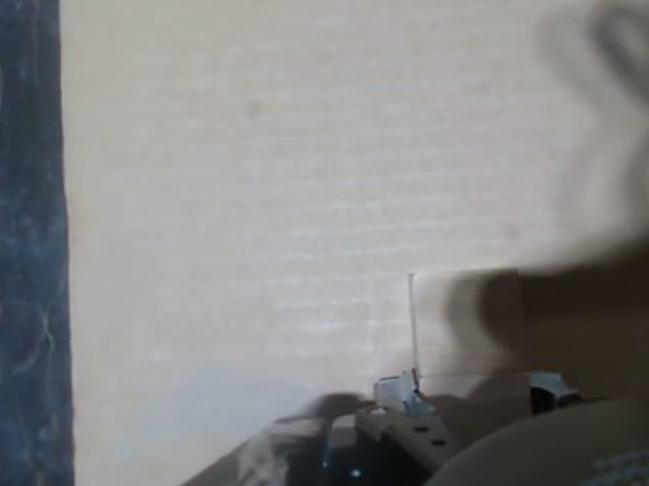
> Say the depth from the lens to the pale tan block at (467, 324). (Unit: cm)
About 19.9 cm
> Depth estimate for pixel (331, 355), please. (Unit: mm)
About 223 mm
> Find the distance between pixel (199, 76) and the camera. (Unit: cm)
About 23.4 cm
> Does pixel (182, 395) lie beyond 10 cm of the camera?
Yes
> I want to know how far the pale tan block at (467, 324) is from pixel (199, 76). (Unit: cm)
About 12.3 cm
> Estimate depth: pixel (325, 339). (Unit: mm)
About 224 mm
